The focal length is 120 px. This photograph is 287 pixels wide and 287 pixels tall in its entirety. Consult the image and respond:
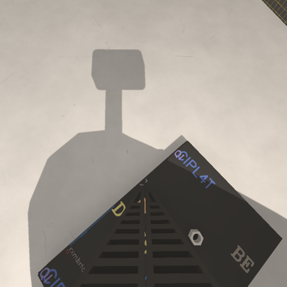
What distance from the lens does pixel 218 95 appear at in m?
0.162

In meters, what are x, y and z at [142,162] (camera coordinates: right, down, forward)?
(-0.001, 0.021, 0.138)

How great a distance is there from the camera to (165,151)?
14.1 cm

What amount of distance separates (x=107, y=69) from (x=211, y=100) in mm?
144

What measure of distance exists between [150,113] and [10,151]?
162 millimetres

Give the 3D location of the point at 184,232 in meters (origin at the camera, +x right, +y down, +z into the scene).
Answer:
(0.035, 0.077, 0.108)

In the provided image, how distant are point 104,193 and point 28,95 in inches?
6.05

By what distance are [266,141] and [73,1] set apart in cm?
34.6

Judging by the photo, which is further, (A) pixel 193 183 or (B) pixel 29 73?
(B) pixel 29 73

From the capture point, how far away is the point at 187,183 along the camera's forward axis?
0.119m

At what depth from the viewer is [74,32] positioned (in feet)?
0.601

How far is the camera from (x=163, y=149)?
142 millimetres

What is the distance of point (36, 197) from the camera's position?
126 millimetres

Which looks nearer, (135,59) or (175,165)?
(175,165)

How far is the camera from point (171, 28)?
0.191m

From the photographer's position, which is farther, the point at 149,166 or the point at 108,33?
the point at 108,33

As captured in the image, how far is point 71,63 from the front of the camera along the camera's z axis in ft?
0.554
